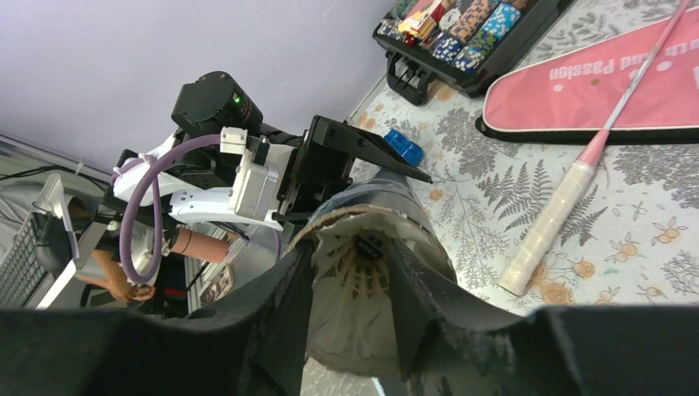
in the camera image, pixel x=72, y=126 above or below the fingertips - above
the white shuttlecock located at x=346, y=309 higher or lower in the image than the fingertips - lower
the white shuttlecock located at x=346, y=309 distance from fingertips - 3 centimetres
